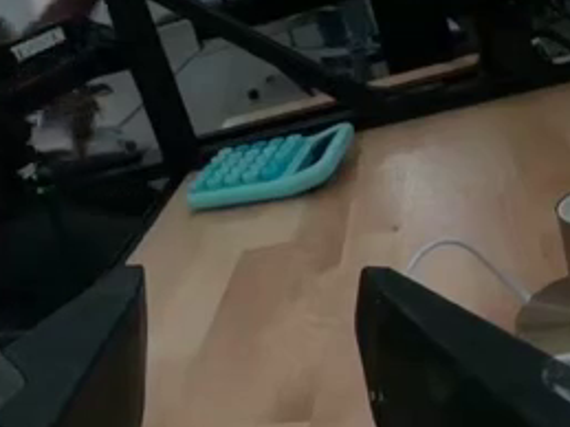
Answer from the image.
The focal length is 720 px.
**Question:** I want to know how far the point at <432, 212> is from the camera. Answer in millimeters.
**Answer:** Estimated at 552 mm.

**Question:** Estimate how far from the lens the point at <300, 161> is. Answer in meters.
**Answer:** Roughly 0.669 m.

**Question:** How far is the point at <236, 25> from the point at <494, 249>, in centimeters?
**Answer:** About 39.3 cm.

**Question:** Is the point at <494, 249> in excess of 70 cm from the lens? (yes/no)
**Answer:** no

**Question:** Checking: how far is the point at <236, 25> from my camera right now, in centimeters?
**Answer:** 75.3 cm from the camera.

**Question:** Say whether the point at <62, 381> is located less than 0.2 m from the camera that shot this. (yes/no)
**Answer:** yes

